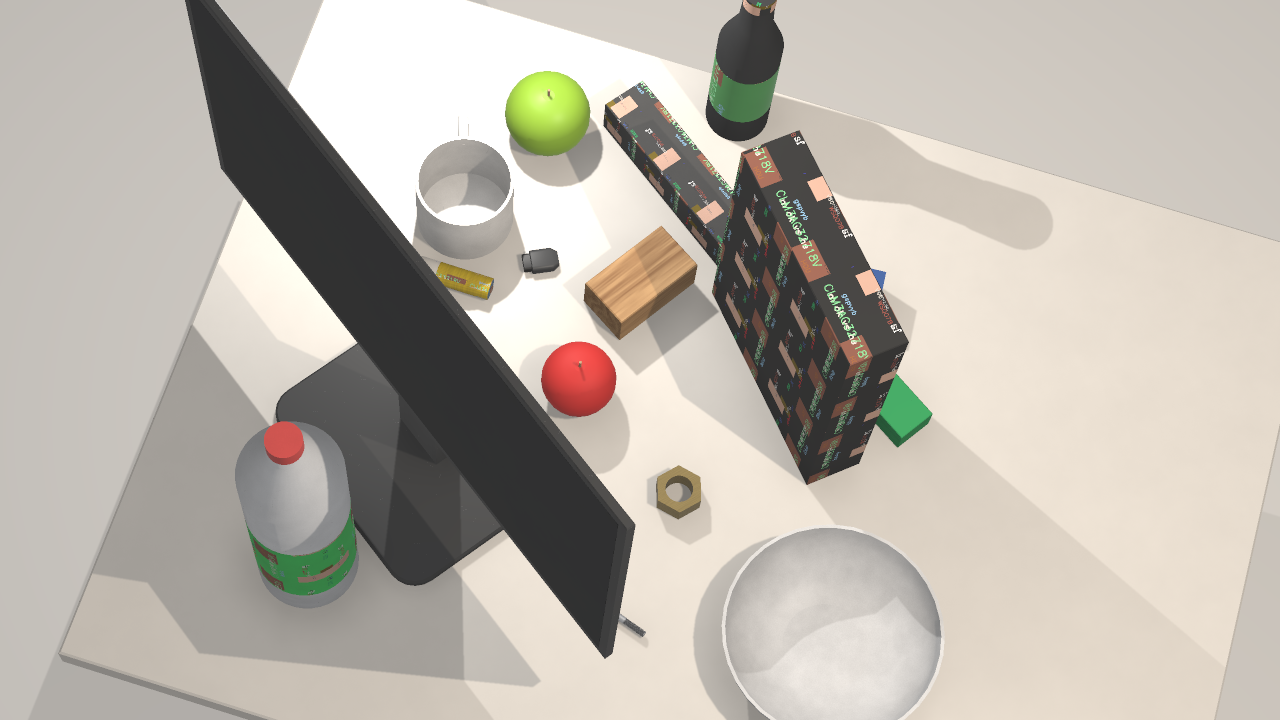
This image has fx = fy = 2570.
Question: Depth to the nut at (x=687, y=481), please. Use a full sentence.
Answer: The nut at (x=687, y=481) has a depth from the camera of 2.29 meters.

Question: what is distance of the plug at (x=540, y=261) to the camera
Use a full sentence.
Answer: As far as I can tell, the plug at (x=540, y=261) is 2.37 meters from the camera.

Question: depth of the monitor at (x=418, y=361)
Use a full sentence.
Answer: Relative to the camera, the monitor at (x=418, y=361) sits at a depth of 2.05 meters.

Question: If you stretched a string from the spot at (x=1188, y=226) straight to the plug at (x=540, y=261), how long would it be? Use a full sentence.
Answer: The plug at (x=540, y=261) lies at a distance from the spot at (x=1188, y=226) of about 0.62 meters.

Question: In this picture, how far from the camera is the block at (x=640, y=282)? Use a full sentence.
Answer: The distance between the lens and the block at (x=640, y=282) is 2.33 meters.

